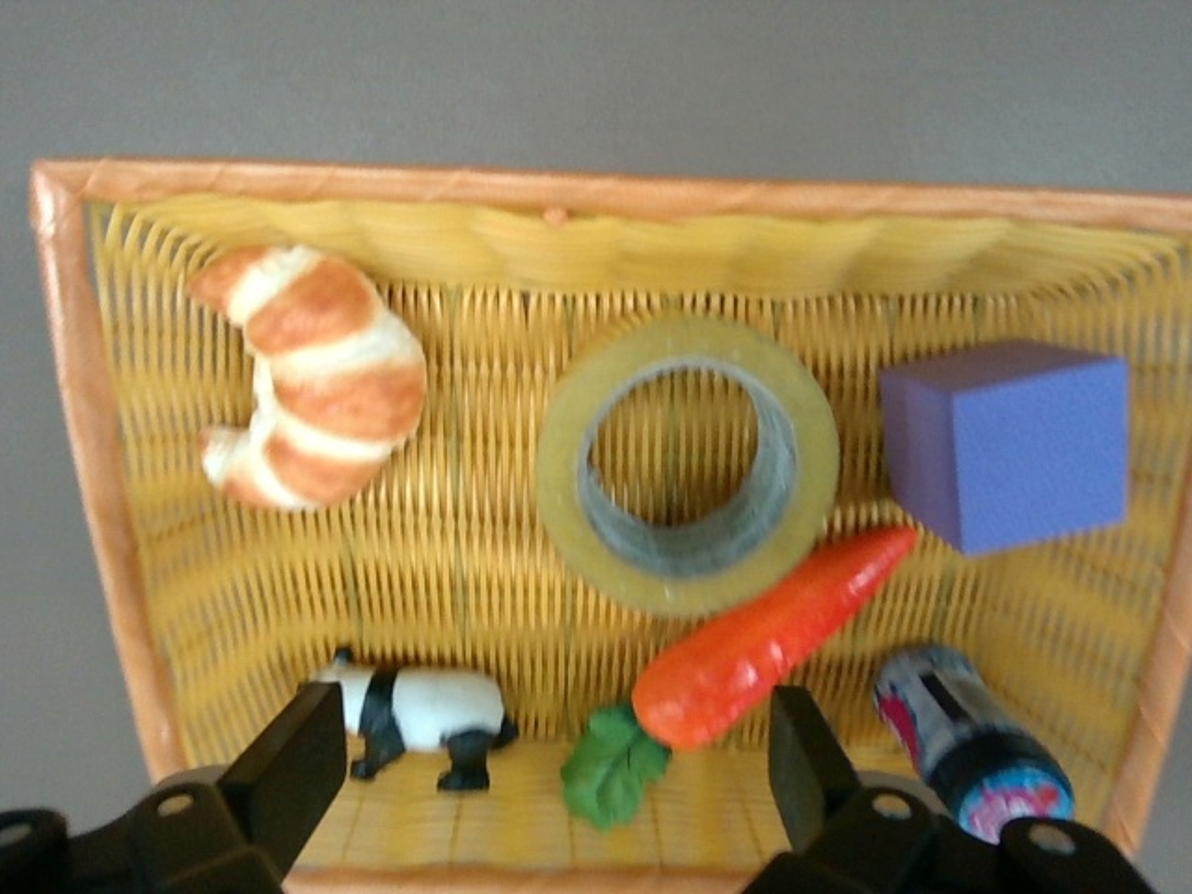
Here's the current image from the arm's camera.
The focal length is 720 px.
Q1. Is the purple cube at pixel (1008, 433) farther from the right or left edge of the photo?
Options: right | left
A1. left

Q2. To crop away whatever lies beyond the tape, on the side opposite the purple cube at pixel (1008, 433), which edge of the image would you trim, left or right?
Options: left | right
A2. left

